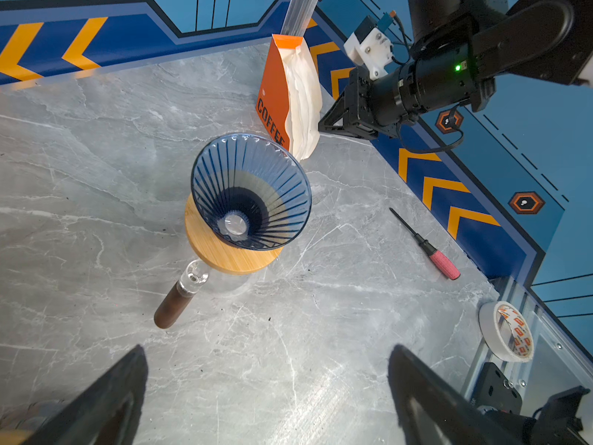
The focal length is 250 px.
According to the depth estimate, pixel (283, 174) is 22.2 cm from the camera.
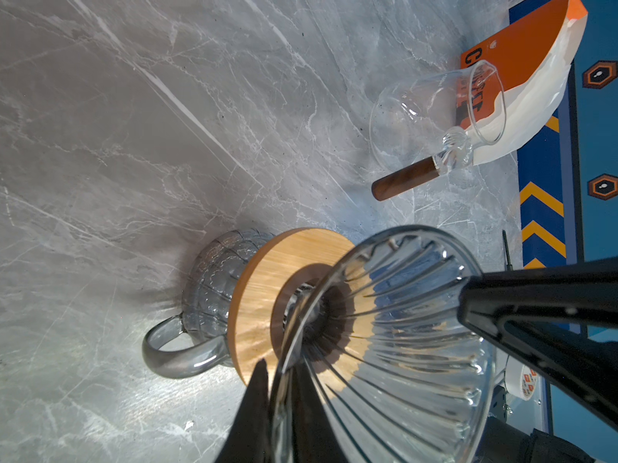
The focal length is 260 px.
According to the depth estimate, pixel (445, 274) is 13.4 cm from the camera.
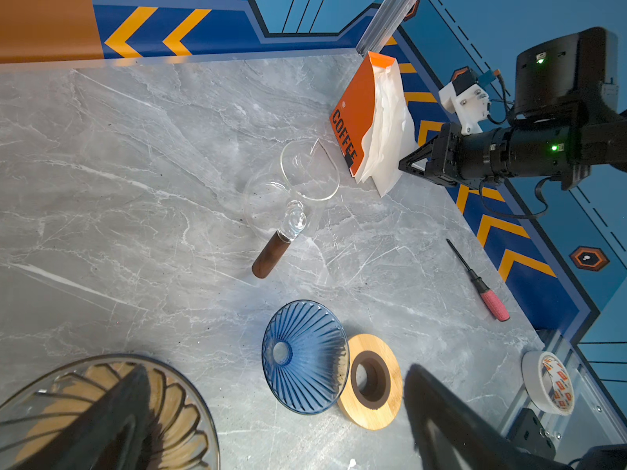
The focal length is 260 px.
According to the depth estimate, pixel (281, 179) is 41.3 cm from the camera.
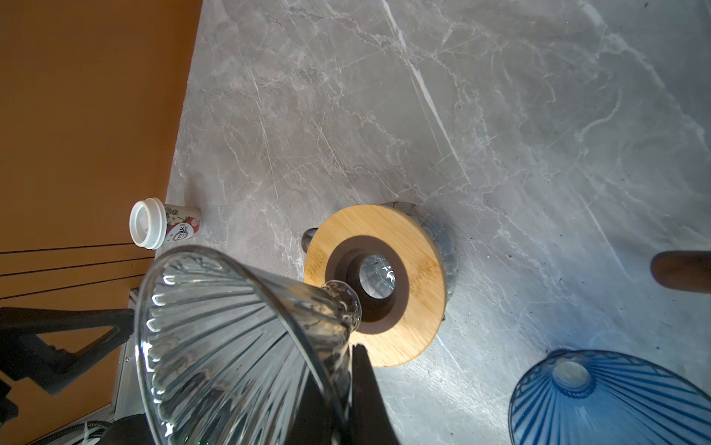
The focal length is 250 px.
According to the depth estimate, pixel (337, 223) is 17.4 cm from the camera.
